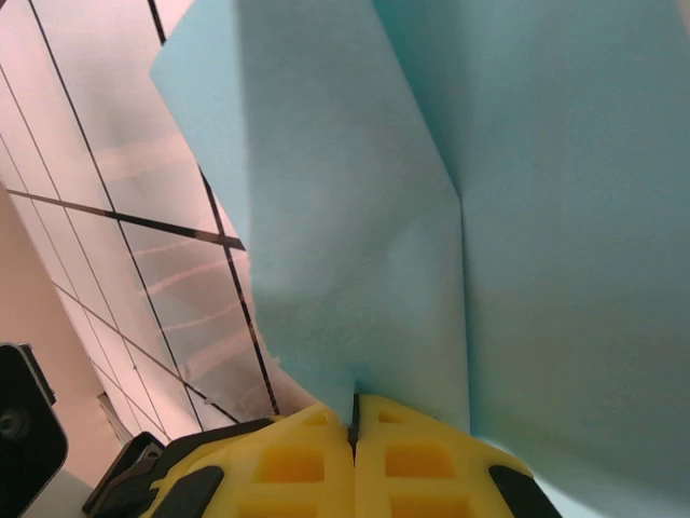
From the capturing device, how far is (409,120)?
0.221 ft

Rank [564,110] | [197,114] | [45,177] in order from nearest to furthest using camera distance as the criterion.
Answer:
[564,110], [197,114], [45,177]

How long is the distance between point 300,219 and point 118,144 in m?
0.131

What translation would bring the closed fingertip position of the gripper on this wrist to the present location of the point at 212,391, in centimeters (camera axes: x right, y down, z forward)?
(-6.8, 2.9, 12.0)

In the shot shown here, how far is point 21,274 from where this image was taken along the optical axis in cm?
51.3

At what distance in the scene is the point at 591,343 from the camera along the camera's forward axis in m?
0.066

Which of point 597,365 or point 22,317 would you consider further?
point 22,317

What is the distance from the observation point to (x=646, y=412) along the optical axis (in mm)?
64

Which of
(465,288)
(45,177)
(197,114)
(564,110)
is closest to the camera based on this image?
(564,110)

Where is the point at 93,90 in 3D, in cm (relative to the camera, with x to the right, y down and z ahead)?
(-9.7, -6.7, 16.2)

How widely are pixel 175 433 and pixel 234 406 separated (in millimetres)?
165

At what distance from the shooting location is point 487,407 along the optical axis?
0.286 ft

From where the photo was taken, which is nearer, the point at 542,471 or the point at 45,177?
the point at 542,471

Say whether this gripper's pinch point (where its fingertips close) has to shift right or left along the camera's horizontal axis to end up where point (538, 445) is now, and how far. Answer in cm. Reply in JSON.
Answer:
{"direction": "right", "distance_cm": 3.5}

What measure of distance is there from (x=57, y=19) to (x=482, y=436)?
0.199 metres

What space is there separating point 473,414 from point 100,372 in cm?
50.5

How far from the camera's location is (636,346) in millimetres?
61

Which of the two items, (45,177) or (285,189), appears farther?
(45,177)

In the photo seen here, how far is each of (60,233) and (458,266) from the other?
33.7 centimetres

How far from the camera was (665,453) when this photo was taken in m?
0.065

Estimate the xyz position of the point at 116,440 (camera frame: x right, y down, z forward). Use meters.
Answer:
(-0.347, 0.270, 0.643)

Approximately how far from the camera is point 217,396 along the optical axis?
211mm

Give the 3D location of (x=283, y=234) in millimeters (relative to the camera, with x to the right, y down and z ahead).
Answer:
(-10, -5, 73)

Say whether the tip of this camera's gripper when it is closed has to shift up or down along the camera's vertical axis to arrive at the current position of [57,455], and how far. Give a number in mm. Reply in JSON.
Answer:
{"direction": "down", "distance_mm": 25}

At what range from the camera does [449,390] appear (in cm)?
8.4

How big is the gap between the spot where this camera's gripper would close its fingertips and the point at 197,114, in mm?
85
